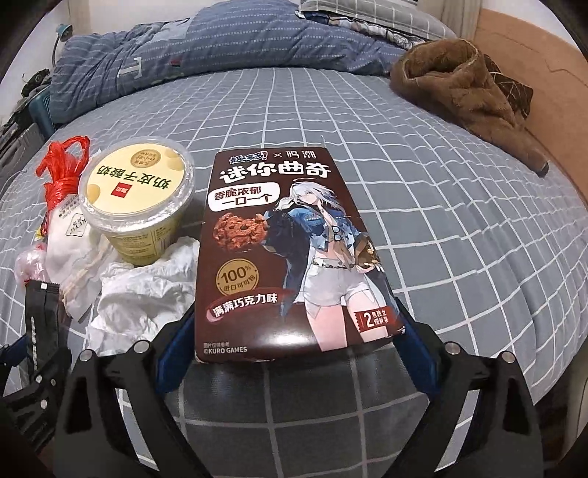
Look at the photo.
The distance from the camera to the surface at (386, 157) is 0.247 m.
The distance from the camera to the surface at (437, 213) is 0.195 m.
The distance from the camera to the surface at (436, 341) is 0.071 m.
